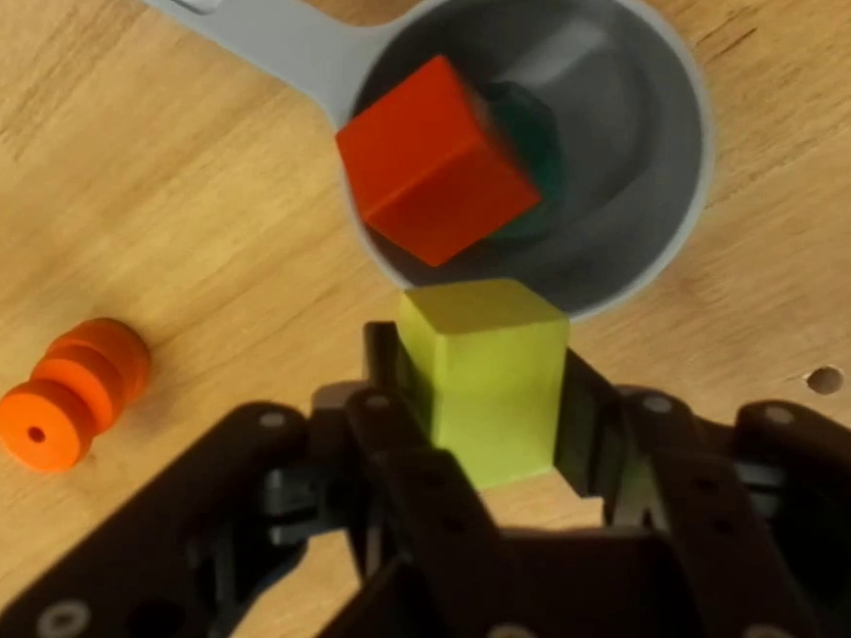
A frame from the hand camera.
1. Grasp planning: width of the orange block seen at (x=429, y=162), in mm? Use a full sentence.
The orange block seen at (x=429, y=162) is roughly 33 millimetres across.
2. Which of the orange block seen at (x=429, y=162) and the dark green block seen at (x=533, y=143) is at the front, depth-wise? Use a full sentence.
Of the two, the orange block seen at (x=429, y=162) and the dark green block seen at (x=533, y=143), the one nearest the camera is the orange block.
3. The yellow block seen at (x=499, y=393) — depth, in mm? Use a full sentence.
The z-distance from the camera to the yellow block seen at (x=499, y=393) is 142 millimetres.
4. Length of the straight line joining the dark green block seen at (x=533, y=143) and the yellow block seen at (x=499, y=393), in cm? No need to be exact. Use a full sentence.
A string stretched from the dark green block seen at (x=533, y=143) to the yellow block seen at (x=499, y=393) would measure 9 centimetres.
